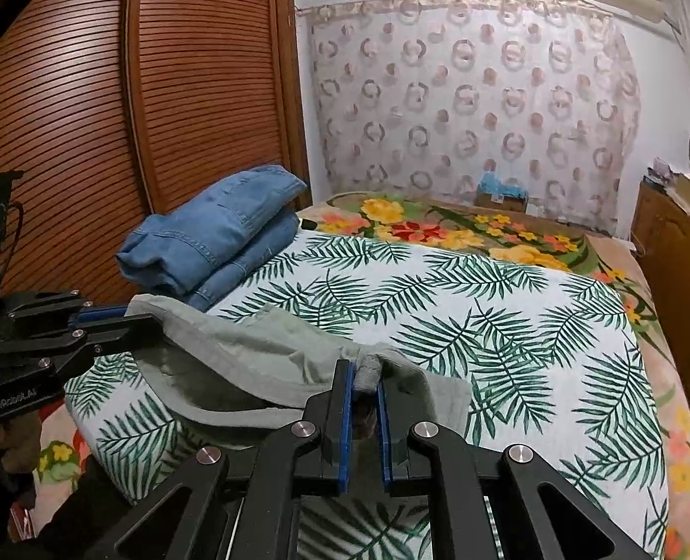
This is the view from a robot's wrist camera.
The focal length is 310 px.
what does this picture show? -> black robot grippers are holding a piece of grey-green fabric over a surface covered with a leaf-print cloth in a bedroom-like room.
The floral blanket at (441, 232) — depth? Round it. Tell me briefly. -> I'd say 113 cm.
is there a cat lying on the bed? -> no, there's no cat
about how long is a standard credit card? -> about 8.6 cm
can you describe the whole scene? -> two black grippers are handling a grey-green garment or cloth on a white cover printed with green leaves, with folded blue denim stacked nearby. behind it is a colourful floral cover and a pale curtain with a ring pattern. brown slatted doors stand on the left and a piece of wooden furniture is on the right.
